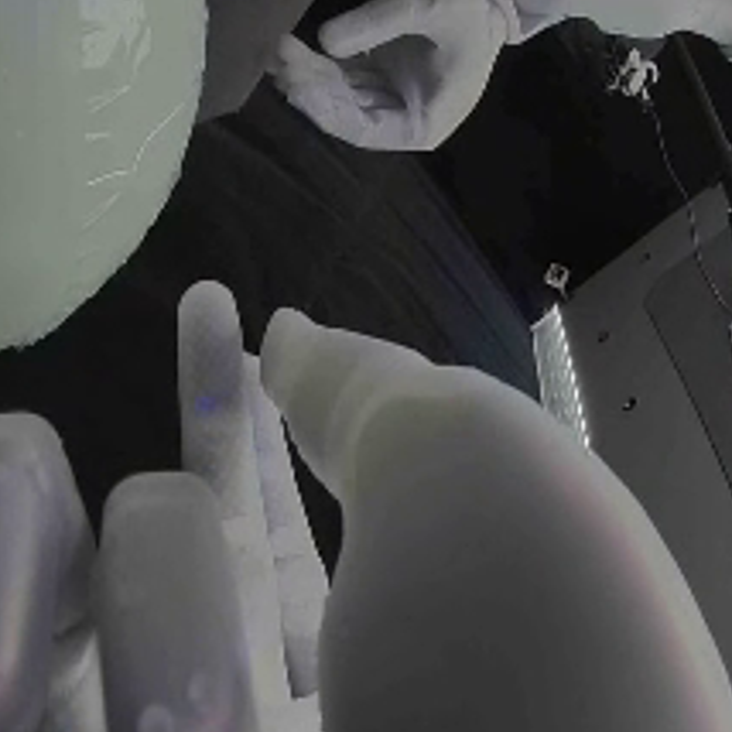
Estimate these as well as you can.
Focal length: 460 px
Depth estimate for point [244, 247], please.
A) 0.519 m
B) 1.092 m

B) 1.092 m

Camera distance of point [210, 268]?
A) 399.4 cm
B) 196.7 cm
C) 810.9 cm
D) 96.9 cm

D) 96.9 cm

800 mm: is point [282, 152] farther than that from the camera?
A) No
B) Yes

B) Yes

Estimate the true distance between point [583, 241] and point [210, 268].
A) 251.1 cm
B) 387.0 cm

A) 251.1 cm

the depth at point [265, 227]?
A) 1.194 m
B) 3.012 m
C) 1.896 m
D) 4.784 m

A) 1.194 m

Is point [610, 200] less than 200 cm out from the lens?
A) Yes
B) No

B) No

